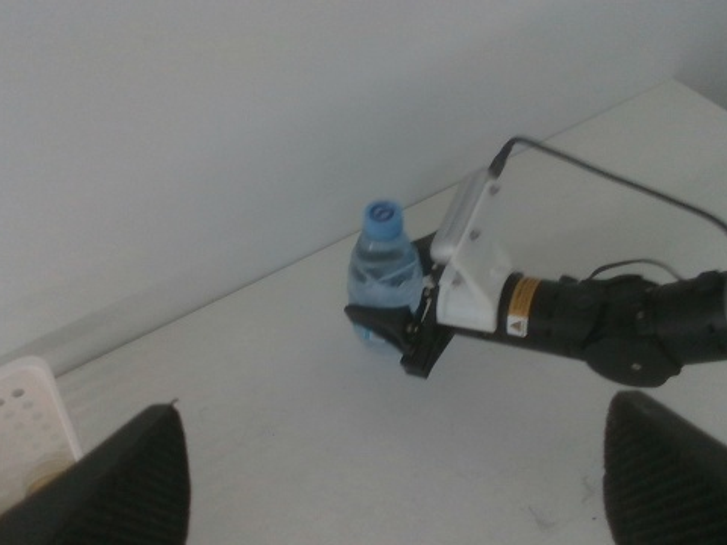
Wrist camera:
Question: Before I do anything, I need to know how wide the bottle cap is.
Answer: 30 millimetres

